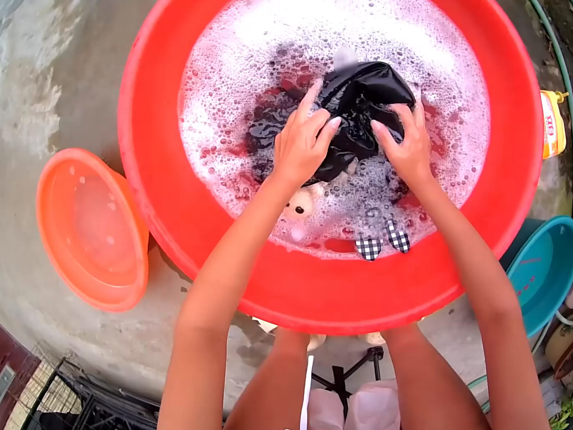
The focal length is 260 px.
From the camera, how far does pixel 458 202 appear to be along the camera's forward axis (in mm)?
367

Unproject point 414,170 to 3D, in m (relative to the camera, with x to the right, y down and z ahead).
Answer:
(0.180, -0.064, 0.327)

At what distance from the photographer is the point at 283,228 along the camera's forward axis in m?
0.44

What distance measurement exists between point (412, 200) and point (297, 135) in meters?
0.21

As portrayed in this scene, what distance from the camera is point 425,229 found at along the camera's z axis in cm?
39.9

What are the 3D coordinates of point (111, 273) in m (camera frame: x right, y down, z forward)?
(-0.413, 0.133, 0.492)

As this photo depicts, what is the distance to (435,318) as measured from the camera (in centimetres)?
55.1

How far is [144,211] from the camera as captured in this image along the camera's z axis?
0.975 ft

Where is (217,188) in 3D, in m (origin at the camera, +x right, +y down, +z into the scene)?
(-0.113, -0.044, 0.414)

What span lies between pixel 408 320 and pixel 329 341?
0.30 meters

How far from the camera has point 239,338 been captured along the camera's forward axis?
608 millimetres

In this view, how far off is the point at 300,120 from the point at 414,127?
0.16m

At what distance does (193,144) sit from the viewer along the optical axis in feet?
1.20

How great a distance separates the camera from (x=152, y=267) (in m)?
0.58

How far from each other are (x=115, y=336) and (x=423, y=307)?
948 millimetres

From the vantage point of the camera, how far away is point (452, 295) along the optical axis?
1.024 feet

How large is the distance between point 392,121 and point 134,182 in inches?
13.57

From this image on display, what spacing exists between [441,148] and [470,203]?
0.10 m
